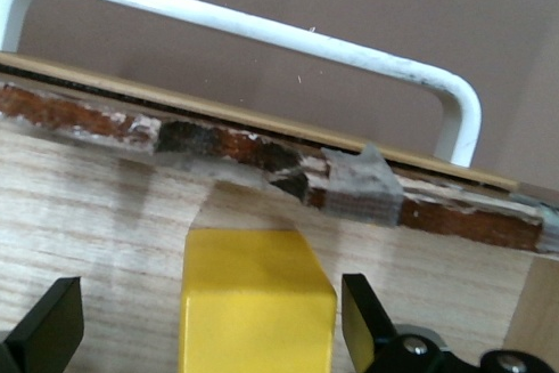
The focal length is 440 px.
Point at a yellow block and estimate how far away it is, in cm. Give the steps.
Location: (257, 297)
Edges: (181, 311), (335, 314)
Apparent size = sqrt((335 - 181)^2 + (314 - 311)^2) = 154 px
Actual size ≈ 4.5 cm
Depth = focal length * actual size / apparent size = 440 * 4.5 / 154 = 12.9 cm
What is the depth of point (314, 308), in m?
0.13
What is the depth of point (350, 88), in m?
0.29
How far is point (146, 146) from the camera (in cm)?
10.4
